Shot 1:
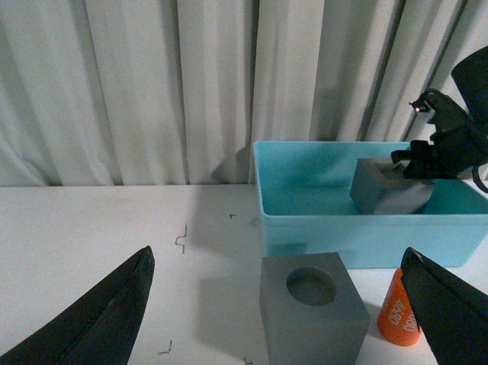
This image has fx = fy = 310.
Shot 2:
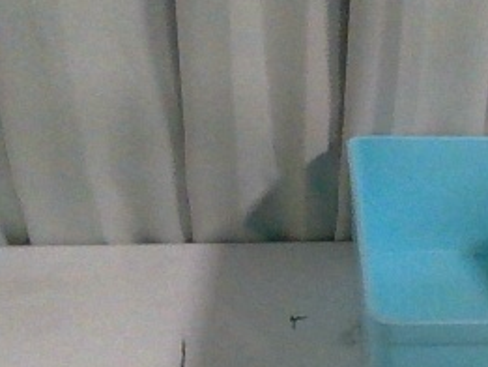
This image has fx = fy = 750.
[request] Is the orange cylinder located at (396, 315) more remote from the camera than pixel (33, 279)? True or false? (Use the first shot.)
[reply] false
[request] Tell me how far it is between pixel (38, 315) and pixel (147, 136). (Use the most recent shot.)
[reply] 15.7 cm
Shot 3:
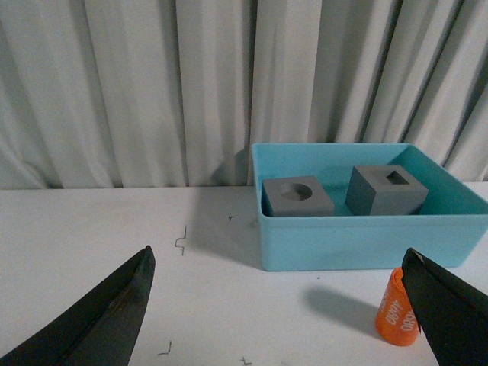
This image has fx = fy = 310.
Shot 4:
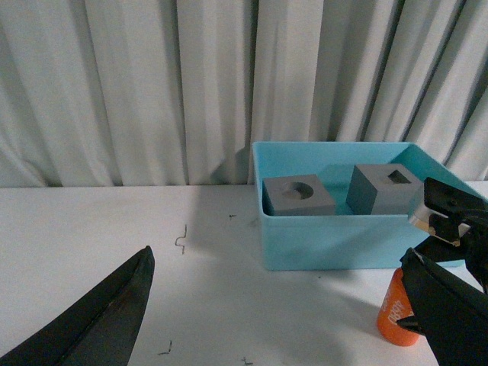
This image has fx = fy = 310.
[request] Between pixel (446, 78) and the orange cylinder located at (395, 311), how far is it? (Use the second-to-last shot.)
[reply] 42.2 cm
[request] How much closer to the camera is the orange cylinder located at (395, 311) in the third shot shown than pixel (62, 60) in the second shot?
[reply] 23.7 cm
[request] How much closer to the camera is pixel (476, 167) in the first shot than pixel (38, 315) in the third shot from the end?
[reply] 21.0 cm
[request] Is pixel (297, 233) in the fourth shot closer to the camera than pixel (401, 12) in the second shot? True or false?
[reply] true
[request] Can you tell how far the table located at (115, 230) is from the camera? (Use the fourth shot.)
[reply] 51.3 cm
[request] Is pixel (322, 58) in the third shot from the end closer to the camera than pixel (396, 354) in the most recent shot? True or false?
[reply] false
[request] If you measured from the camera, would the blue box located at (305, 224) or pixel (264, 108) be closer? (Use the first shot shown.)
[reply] the blue box located at (305, 224)
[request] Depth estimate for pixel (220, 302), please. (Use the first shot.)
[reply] 38.8 cm
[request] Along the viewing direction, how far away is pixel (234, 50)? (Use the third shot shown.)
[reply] 49.0 cm
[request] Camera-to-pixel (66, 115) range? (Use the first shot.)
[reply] 52.4 cm
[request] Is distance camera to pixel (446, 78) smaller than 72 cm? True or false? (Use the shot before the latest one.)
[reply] true
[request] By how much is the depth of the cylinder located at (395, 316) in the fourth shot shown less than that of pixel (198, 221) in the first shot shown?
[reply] 20.6 cm
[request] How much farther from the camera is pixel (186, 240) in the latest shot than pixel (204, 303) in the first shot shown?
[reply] 10.5 cm
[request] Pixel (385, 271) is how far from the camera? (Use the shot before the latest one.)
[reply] 44.2 cm
